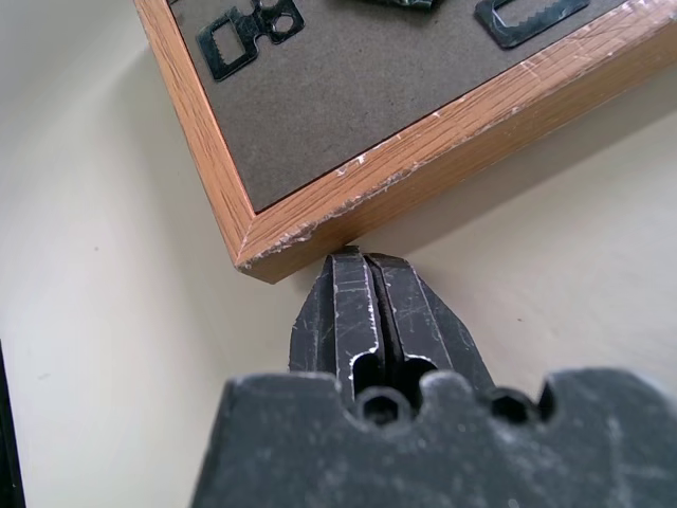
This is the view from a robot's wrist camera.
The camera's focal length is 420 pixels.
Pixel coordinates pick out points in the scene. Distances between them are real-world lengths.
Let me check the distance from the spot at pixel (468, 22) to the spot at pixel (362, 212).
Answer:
4.8 centimeters
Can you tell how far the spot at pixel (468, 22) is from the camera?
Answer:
9.2 centimeters
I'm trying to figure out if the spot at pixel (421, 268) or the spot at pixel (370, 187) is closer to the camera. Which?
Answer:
the spot at pixel (370, 187)
